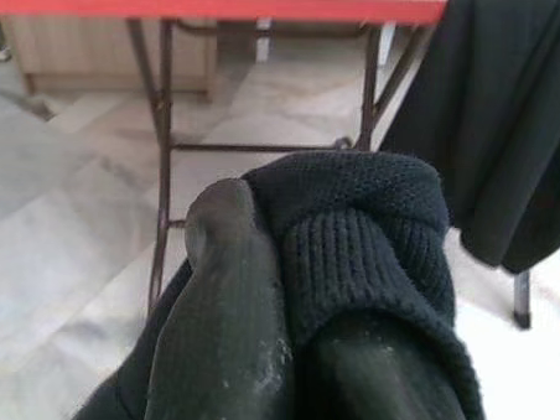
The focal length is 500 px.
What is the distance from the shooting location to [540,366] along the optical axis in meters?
0.973

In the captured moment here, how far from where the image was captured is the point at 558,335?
3.372 feet

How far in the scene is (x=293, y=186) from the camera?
8.2cm

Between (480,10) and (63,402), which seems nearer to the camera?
(480,10)

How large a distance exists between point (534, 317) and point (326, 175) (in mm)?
1114

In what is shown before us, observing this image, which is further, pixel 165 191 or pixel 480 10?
pixel 165 191

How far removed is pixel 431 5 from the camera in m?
0.290

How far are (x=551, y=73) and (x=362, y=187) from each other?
27.9 centimetres

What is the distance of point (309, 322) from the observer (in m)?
0.064

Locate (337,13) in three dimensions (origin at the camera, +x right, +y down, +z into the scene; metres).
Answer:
(0.033, -0.114, 0.288)

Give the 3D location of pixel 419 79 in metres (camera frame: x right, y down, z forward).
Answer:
(0.094, -0.088, 0.344)

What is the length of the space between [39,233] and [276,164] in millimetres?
1083

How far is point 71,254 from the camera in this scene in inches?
39.80

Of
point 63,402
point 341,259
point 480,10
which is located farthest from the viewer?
point 63,402

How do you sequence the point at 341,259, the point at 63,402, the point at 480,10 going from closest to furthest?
1. the point at 341,259
2. the point at 480,10
3. the point at 63,402

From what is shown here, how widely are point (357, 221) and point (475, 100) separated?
28.1 cm

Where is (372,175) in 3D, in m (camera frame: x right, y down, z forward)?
(0.014, -0.005, 0.079)

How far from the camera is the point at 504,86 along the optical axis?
1.019 ft

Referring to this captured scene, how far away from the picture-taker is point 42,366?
2.778 feet

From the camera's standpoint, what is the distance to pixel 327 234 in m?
0.070

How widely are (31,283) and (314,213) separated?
1020 millimetres

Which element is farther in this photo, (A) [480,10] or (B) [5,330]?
(B) [5,330]

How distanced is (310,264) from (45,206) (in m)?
1.160
